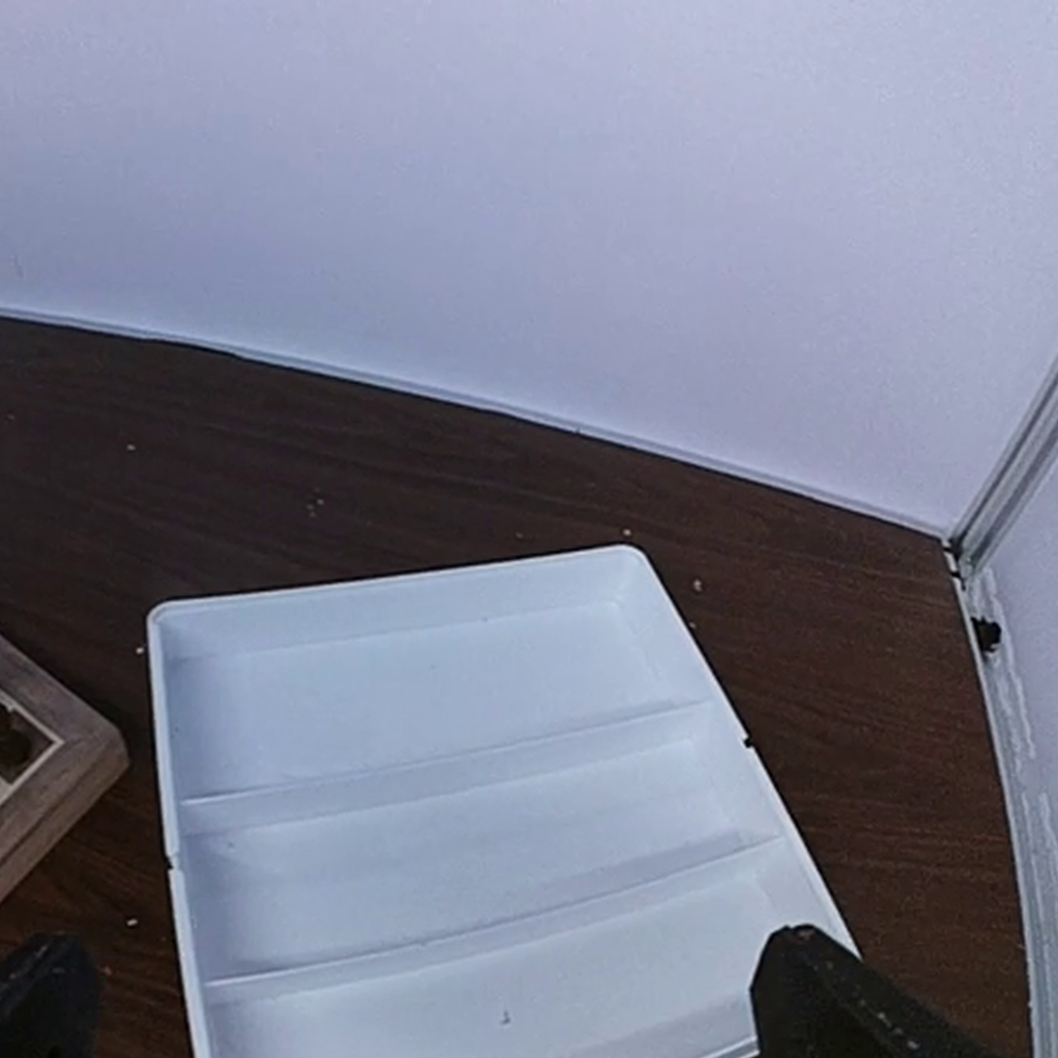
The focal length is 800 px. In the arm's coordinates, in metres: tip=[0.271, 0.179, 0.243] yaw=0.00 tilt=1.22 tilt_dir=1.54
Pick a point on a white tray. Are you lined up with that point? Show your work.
White tray: at (484, 846)
Going straight down, the gripper lands: below the picture
Error right in the picture ≈ 0.046 m
Error up in the picture ≈ 0.133 m
Picture right, in the arm's axes = (cos(yaw), sin(yaw)) = (cos(0.00), sin(0.00)) = (1.000, 0.000)
Picture up, in the arm's axes = (-sin(yaw), cos(yaw)) = (0.000, 1.000)
Move = error right × picture right + error up × picture up = 0.046 × (1.000, 0.000) + 0.133 × (0.000, 1.000) = (0.046, 0.133) m
New position = tip + move = (0.271, 0.179) + (0.046, 0.133) = (0.317, 0.312) m
Distance to move = √(0.046² + 0.133²) = 0.141 m
Lined up (within 0.02 m)? 0.141 ≥ 0.02, so no
